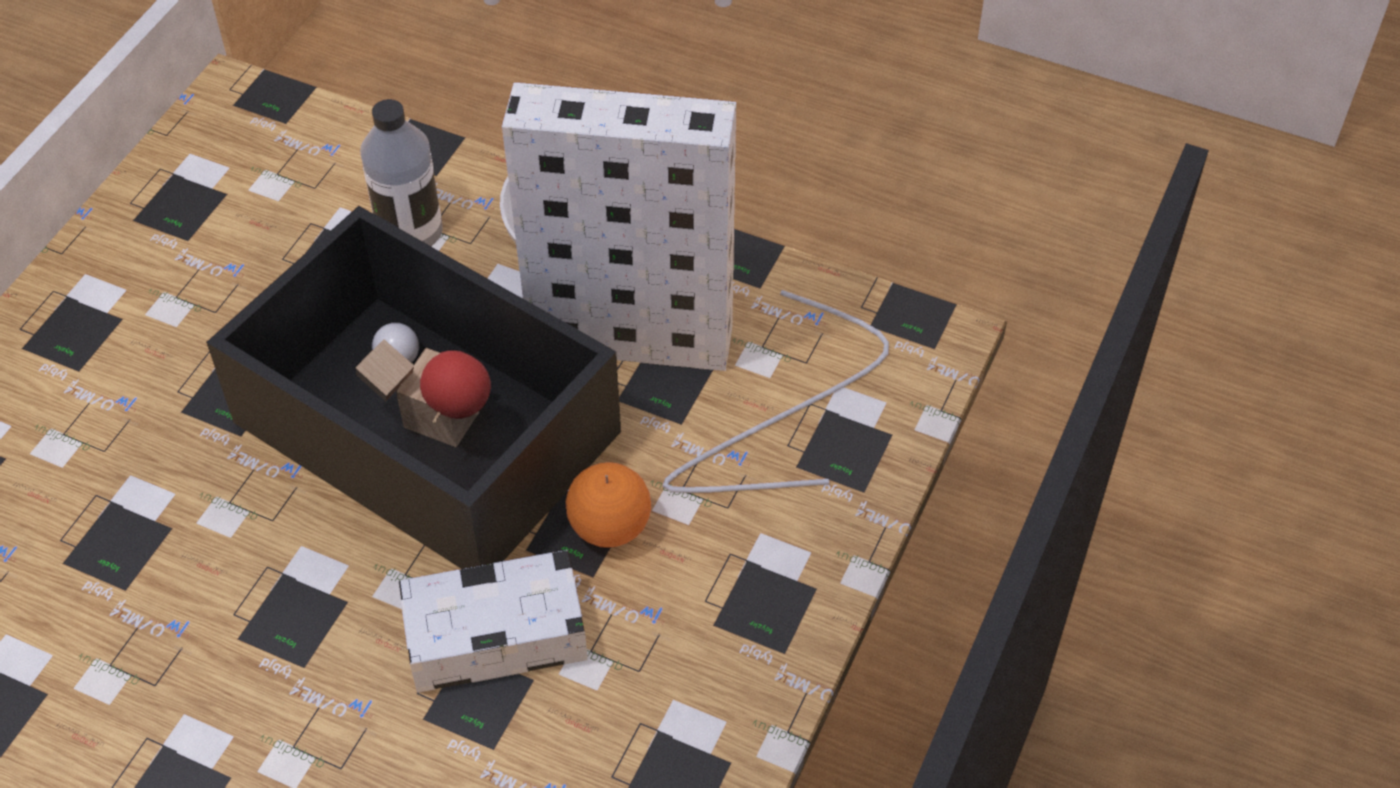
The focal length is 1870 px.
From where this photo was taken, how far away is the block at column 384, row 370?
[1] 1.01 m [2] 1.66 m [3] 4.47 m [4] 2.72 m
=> [2] 1.66 m
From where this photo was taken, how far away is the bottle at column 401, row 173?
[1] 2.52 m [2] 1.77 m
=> [2] 1.77 m
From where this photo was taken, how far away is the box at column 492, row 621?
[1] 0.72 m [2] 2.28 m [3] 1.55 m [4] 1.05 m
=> [3] 1.55 m
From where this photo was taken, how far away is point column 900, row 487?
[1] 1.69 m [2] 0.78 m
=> [1] 1.69 m
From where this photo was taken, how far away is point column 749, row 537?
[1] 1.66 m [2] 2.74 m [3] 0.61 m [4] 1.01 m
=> [1] 1.66 m
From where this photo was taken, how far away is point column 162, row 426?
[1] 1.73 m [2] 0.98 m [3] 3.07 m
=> [1] 1.73 m
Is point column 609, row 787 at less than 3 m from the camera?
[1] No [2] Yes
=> [2] Yes
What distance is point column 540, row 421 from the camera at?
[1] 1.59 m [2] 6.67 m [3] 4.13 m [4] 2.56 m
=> [1] 1.59 m
